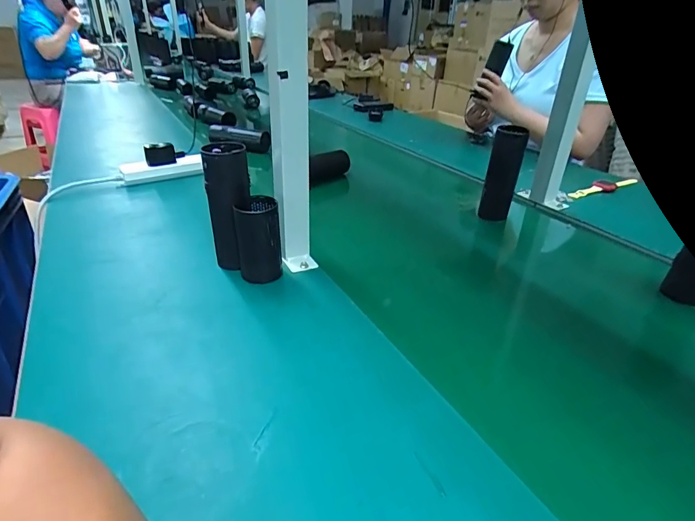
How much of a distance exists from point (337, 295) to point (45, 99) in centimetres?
255.7

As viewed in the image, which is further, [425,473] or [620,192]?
[620,192]

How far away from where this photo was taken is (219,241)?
1.843 ft

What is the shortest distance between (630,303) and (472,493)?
52.2cm

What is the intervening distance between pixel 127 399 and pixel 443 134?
124.5cm

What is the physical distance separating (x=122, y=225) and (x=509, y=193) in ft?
2.185

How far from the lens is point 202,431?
35.8 centimetres

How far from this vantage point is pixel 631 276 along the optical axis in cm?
67.7

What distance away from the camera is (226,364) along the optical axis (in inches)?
17.02

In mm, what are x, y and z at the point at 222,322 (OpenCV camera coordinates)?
(-147, 74, 498)

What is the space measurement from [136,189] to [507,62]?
1014 mm

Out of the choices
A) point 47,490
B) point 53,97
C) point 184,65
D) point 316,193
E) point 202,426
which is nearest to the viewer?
point 47,490

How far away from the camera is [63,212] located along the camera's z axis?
73.4 centimetres

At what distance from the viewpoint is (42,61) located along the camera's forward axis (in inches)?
85.61

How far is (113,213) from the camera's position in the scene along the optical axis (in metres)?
0.733

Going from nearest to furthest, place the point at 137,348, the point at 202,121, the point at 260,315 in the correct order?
the point at 137,348, the point at 260,315, the point at 202,121

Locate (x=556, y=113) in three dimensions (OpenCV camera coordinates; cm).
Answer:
(37.7, -26.5, 76.2)

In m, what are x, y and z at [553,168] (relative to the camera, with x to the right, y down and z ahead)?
(0.387, -0.173, 0.796)

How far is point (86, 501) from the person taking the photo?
0.786 ft

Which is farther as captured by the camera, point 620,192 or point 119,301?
point 620,192

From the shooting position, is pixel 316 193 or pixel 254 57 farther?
pixel 254 57

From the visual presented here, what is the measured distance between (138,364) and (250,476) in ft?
0.578

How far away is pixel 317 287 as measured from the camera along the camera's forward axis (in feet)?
1.808
